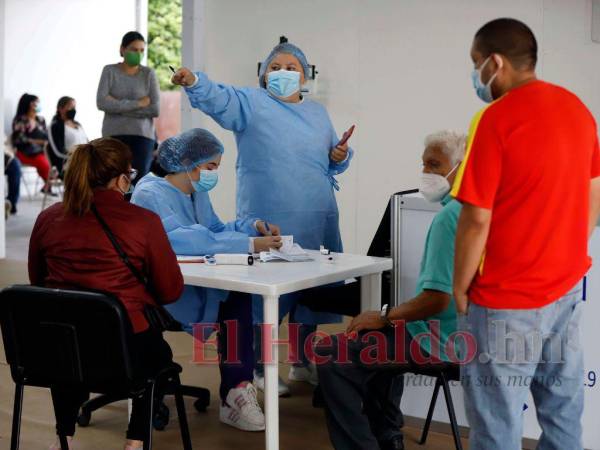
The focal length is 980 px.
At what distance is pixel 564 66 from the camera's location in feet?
16.2

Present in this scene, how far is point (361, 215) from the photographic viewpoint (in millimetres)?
5738

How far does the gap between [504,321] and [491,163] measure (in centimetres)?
35

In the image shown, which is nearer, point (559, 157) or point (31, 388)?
point (559, 157)

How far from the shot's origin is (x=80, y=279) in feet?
8.64

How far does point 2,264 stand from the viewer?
673cm

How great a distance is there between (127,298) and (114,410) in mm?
1177

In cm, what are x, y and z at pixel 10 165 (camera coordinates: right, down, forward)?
(-271, -56, 916)

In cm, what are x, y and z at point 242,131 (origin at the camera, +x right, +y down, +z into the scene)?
(-23, -38, 395)

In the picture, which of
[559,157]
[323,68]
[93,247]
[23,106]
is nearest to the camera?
[559,157]

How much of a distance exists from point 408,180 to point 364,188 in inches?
11.7

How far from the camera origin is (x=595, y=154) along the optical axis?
85.9 inches

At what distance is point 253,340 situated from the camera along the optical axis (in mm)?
3549

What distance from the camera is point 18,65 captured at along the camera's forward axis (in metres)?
10.9

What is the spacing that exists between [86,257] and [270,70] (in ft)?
4.99

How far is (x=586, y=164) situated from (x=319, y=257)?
4.61 feet

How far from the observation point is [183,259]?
3266 mm

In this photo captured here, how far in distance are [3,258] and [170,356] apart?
448 cm

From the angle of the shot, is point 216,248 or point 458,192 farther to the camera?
point 216,248

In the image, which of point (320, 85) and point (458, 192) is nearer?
point (458, 192)

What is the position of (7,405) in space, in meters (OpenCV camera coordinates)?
(-1.11, 0.69, 3.73)

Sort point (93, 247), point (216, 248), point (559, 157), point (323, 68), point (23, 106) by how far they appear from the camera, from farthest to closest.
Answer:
1. point (23, 106)
2. point (323, 68)
3. point (216, 248)
4. point (93, 247)
5. point (559, 157)

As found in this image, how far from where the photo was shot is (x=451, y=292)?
2613 millimetres
